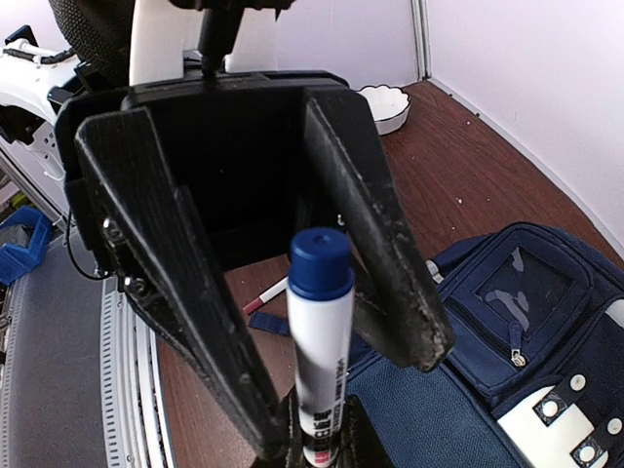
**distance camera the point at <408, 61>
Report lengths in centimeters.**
Close to 74.0 cm.

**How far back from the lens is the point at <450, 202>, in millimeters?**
I'd say 491 mm.

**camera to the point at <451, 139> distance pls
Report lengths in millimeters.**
I'd estimate 575 mm.

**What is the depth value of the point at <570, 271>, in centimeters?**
Estimated at 26.6 cm.

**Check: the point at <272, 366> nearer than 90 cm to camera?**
yes

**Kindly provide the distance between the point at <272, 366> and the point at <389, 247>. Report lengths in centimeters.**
Approximately 38.2 cm.

